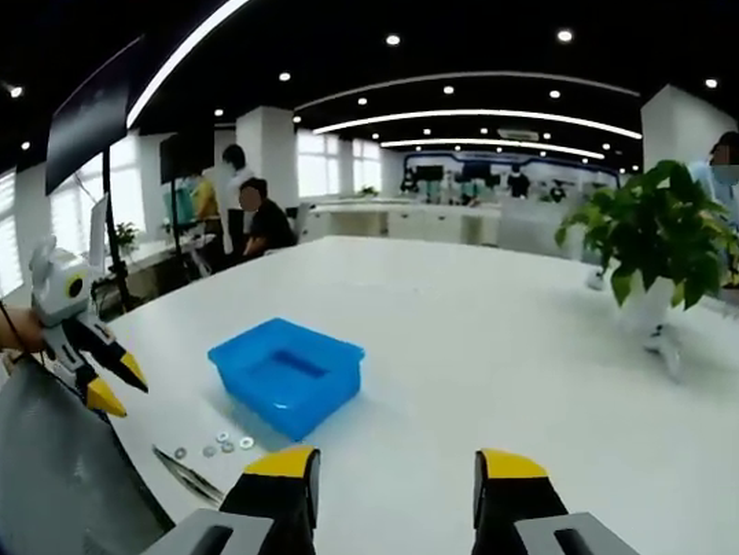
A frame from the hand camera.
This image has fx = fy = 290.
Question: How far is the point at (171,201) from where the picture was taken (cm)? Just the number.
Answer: 161.6

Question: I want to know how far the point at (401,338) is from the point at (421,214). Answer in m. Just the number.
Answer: 2.475

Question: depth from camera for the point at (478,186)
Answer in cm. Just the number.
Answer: 498.9

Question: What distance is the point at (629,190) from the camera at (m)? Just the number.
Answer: 0.352

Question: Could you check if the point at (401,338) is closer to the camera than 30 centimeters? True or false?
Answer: False

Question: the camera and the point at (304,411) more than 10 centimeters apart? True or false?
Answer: True

